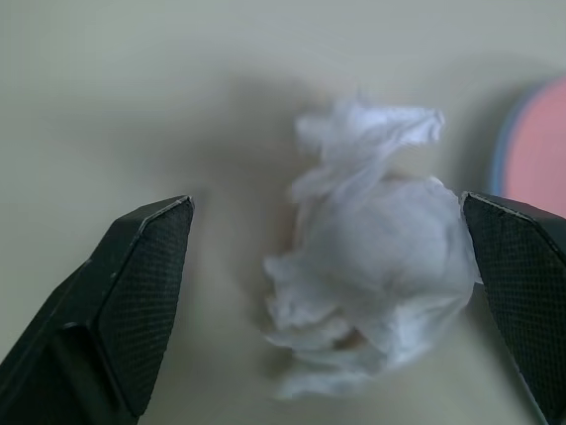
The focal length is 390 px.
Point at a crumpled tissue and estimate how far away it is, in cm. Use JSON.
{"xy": [371, 266], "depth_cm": 9.4}
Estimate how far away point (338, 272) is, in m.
0.10
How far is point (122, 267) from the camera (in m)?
0.06
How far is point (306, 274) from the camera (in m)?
0.10
